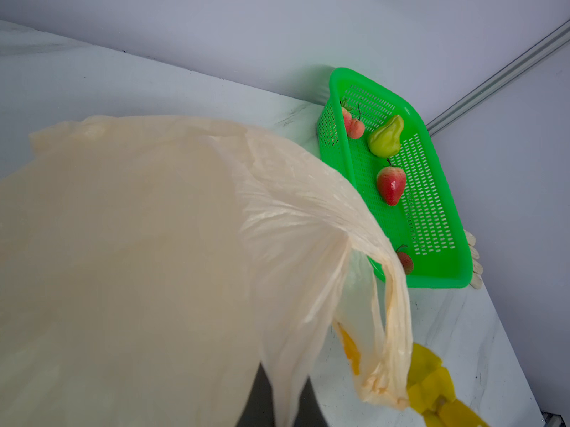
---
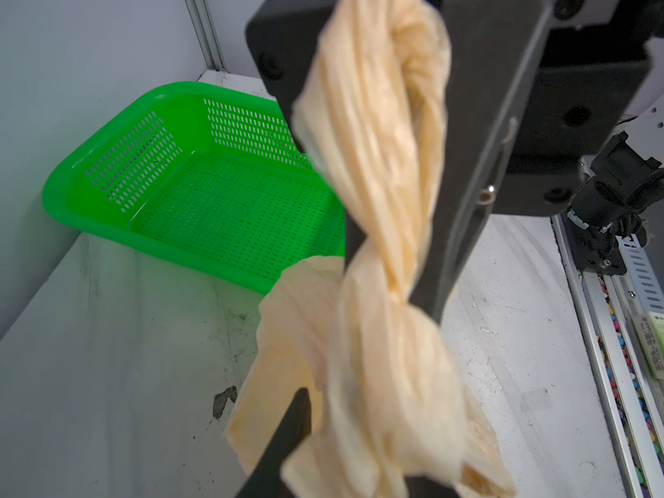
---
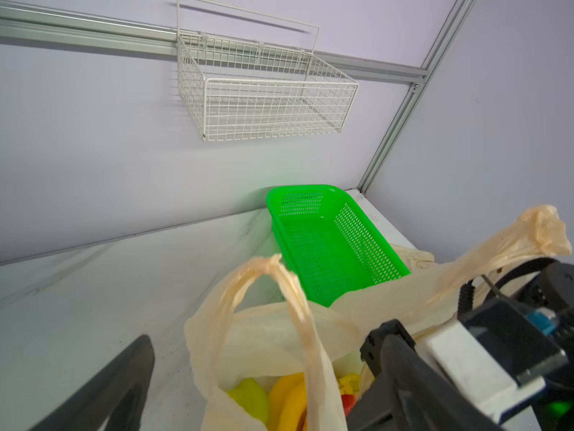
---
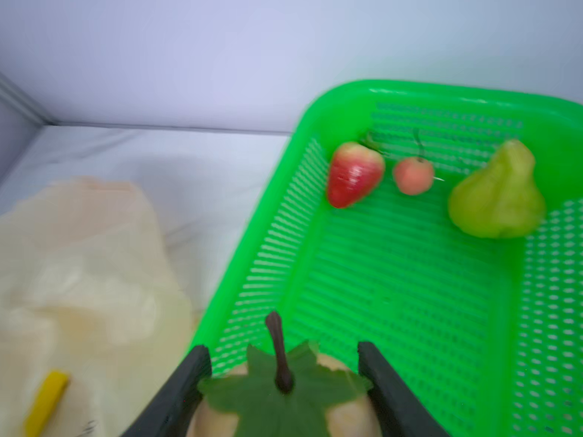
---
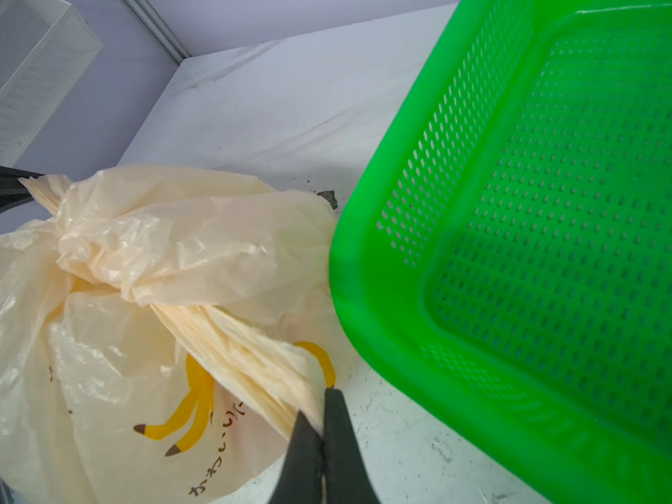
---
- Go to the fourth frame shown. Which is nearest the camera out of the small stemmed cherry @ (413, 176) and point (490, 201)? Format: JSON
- {"answer": "point (490, 201)"}
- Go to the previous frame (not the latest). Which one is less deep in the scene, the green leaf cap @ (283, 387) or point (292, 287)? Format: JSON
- {"answer": "green leaf cap @ (283, 387)"}
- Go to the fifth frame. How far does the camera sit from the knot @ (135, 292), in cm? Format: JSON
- {"answer_cm": 10.8}
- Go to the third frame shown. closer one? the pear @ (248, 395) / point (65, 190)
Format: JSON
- {"answer": "pear @ (248, 395)"}
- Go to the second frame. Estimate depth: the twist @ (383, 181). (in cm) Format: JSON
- {"answer_cm": 4.4}
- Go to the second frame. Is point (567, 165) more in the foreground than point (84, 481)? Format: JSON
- {"answer": true}
